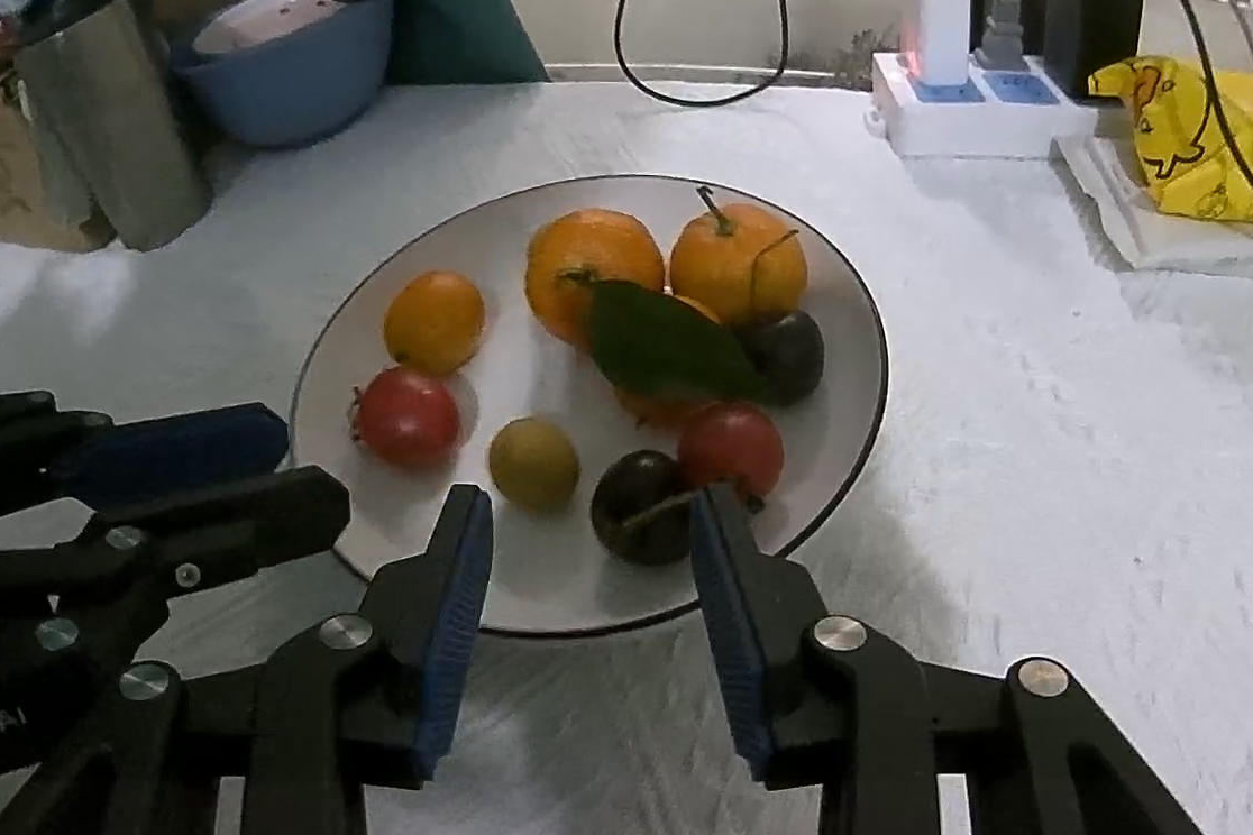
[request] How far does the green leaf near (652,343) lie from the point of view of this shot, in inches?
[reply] 6.6 in
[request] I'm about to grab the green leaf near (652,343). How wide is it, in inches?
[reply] 0.9 in
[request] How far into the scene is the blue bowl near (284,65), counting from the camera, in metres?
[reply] 0.332 m
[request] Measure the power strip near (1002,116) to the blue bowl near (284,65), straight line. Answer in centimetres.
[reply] 36.0 cm
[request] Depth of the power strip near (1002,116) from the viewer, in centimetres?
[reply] 25.8 cm
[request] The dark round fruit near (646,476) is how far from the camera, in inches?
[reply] 6.2 in
